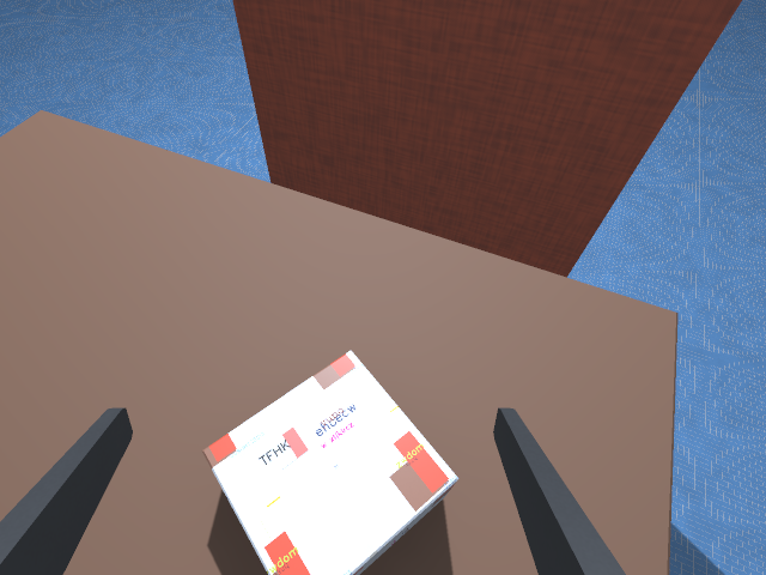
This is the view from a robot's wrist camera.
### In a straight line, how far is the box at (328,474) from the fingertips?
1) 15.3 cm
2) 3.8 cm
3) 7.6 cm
3)

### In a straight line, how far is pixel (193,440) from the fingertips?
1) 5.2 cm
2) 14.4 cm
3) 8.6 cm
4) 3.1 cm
2)

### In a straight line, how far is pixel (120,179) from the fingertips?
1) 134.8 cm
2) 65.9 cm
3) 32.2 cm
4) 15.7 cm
3)

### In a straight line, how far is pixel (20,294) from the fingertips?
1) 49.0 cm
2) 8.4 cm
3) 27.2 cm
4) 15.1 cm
3)

